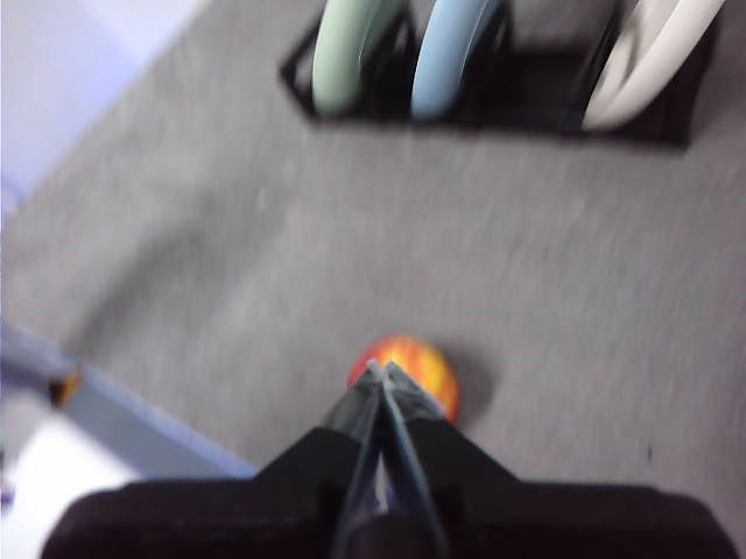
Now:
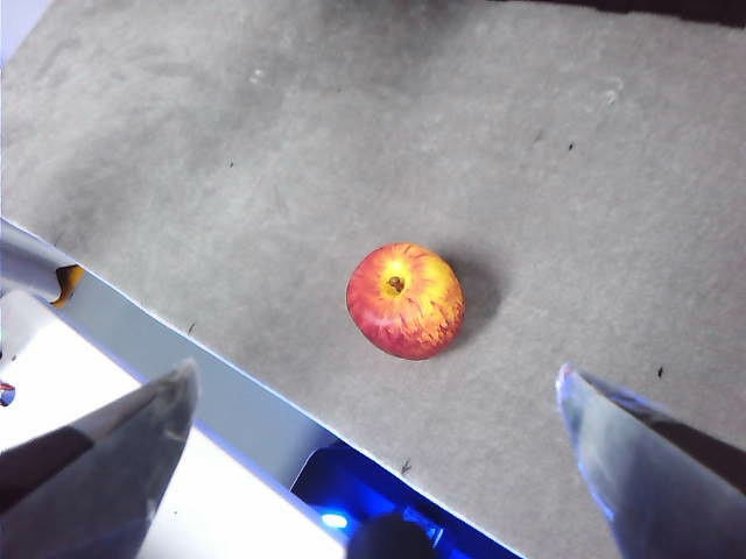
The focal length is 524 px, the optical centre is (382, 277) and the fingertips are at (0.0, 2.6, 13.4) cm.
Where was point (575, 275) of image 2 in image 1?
[561, 362]
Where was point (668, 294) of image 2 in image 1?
[647, 376]
